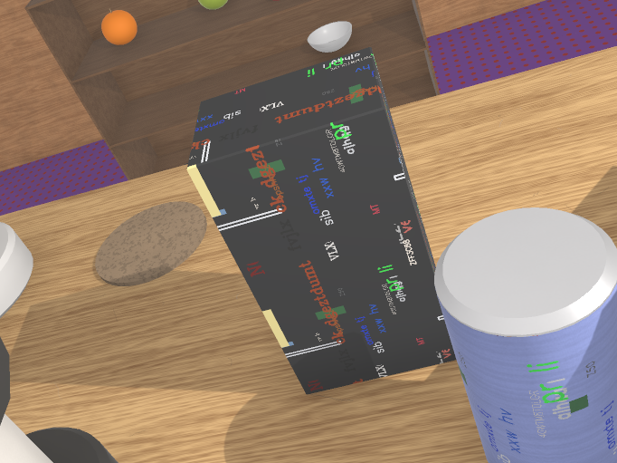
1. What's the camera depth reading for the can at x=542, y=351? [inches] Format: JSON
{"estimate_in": 9.5}
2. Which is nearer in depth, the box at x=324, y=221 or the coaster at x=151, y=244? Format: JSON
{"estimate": "box"}
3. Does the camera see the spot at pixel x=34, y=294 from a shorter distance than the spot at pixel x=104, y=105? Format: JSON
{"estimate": true}
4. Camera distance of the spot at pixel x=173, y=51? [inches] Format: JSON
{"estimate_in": 70.9}
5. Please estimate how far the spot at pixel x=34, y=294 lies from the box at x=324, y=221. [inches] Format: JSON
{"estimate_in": 13.6}
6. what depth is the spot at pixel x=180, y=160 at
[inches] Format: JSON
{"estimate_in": 76.0}
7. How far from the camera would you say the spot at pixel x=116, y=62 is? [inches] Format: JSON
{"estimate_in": 63.3}
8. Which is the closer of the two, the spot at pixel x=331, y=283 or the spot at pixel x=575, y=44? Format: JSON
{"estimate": "spot at pixel x=331, y=283"}
